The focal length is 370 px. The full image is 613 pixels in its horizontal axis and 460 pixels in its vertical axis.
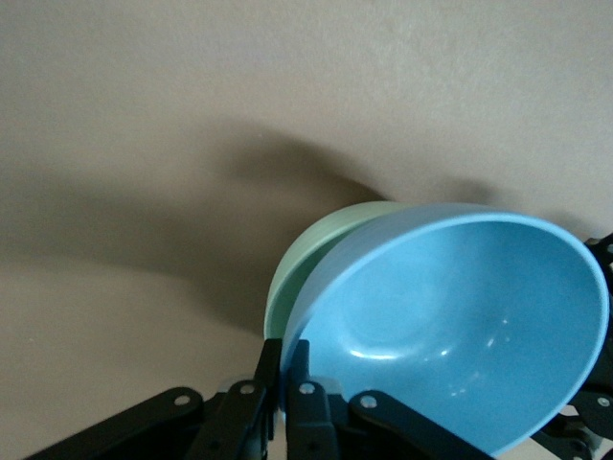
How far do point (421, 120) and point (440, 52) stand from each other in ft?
0.119

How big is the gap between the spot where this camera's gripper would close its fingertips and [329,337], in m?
0.034

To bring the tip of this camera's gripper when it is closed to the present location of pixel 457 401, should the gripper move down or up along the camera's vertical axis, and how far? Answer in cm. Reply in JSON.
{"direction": "down", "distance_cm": 2.2}

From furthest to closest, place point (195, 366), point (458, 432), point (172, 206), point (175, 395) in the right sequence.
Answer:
1. point (195, 366)
2. point (172, 206)
3. point (458, 432)
4. point (175, 395)

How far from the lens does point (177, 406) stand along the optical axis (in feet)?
0.355

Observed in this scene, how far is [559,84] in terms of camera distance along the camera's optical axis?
0.222 metres

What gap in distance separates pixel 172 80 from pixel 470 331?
0.639ft

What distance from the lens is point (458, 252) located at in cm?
17.8

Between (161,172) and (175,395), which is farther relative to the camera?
(161,172)

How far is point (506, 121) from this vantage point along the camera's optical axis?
22.6 cm

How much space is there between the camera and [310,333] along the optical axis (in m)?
0.182

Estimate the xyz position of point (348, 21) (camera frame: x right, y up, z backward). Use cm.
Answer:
(1.9, 10.5, -18.2)

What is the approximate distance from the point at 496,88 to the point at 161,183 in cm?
19.8

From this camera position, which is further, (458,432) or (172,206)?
(172,206)

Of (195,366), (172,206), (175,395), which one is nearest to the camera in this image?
(175,395)

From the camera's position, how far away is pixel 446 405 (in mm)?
186

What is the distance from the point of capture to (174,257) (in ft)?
0.729

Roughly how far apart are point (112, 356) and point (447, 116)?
0.862 feet

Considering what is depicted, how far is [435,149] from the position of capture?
22.5 cm

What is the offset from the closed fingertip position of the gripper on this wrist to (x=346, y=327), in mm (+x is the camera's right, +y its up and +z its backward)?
(29, 14, -28)

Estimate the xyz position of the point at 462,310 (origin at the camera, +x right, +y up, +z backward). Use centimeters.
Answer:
(7.9, -4.0, -19.1)

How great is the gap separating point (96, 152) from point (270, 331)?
126 mm

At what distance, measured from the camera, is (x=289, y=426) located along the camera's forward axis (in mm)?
95

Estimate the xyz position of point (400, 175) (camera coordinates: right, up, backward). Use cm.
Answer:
(5.6, 3.6, -22.9)

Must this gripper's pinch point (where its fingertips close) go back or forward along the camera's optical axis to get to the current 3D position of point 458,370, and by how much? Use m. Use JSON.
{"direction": "forward", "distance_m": 0.026}

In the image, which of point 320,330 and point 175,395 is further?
point 320,330

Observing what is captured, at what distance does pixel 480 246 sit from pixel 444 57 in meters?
0.106
